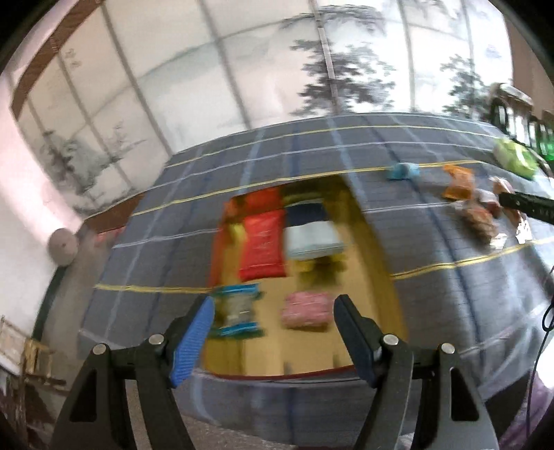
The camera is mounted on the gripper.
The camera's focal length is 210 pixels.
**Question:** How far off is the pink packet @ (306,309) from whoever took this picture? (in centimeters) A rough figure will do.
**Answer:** approx. 19cm

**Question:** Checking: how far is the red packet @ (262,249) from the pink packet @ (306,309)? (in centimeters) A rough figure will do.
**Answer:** approx. 10cm

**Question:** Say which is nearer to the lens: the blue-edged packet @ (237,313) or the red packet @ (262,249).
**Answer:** the blue-edged packet

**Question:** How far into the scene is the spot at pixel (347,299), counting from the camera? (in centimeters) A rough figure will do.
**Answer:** approx. 10cm

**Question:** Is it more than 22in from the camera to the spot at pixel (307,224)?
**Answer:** no

